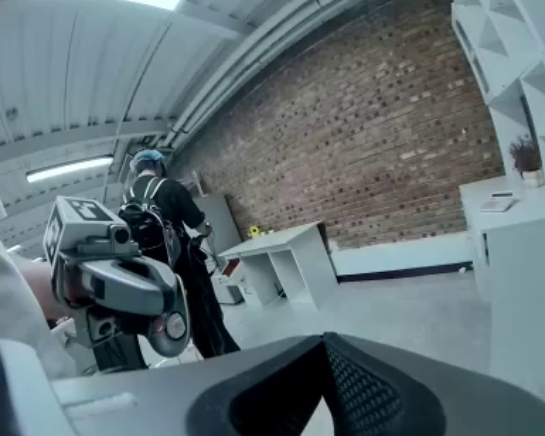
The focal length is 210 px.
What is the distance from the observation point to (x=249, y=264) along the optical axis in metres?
2.468

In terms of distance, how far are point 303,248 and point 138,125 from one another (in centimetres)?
306.0

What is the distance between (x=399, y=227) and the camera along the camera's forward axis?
1.692 meters

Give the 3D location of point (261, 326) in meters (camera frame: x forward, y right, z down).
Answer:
(2.076, -0.151, 1.102)

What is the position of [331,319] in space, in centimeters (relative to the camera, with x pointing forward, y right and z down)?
(166.2, 48.2, 87.1)

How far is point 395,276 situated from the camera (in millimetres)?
1787

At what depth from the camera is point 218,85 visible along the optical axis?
92.54 inches

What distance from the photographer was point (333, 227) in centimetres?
217.2

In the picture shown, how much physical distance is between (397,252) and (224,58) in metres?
2.954

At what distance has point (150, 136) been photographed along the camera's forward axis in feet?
11.558

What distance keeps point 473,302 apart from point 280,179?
2193 millimetres

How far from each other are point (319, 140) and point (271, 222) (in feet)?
3.963

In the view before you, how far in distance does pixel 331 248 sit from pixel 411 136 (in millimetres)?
1378

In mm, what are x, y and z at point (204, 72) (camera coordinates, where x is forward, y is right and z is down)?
(2550, -942, -1847)

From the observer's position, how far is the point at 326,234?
2257 millimetres

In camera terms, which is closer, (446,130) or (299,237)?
(446,130)

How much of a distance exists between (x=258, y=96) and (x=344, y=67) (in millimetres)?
1073

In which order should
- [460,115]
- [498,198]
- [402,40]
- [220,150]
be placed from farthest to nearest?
[220,150] → [402,40] → [460,115] → [498,198]

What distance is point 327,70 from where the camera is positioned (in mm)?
1759

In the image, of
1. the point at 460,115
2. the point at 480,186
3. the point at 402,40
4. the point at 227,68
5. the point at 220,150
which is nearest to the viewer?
the point at 480,186

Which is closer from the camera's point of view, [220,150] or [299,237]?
[299,237]

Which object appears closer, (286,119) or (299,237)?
(299,237)

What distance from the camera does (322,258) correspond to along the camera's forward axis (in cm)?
211.8
